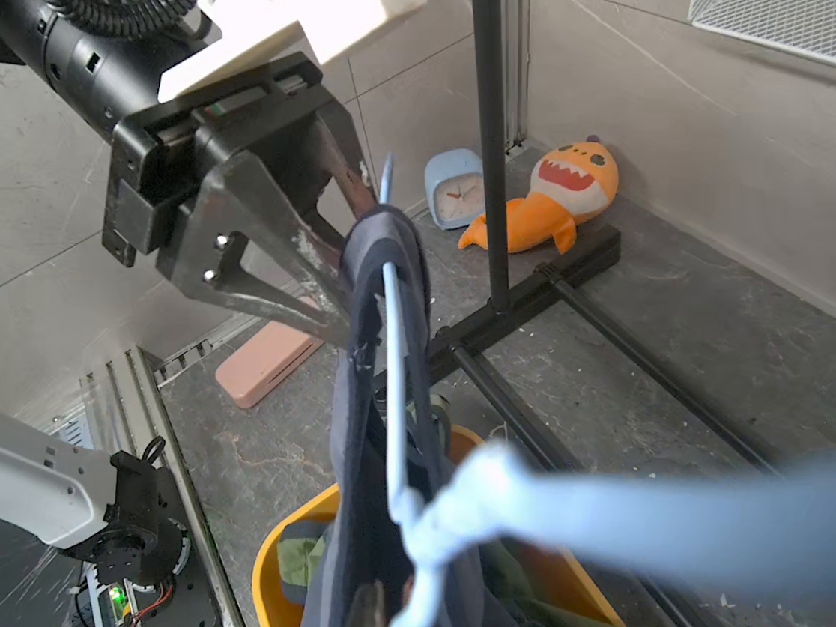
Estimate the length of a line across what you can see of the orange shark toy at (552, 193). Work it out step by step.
Real size ≈ 9.1 cm
Endpoints: (532, 176), (583, 221)
Size in pixels = √((583 − 532)² + (221 − 176)²) = 68 px
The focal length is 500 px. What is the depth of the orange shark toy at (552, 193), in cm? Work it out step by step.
Distance from the camera = focal length × real size / size in pixels = 500 × 9.1 / 68 = 66.9 cm
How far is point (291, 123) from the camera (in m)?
0.201
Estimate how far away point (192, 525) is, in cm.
56.5
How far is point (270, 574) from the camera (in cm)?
45.9
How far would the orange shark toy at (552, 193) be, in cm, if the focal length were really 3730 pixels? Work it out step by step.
Distance from the camera = focal length × real size / size in pixels = 3730 × 9.1 / 68 = 499.2 cm
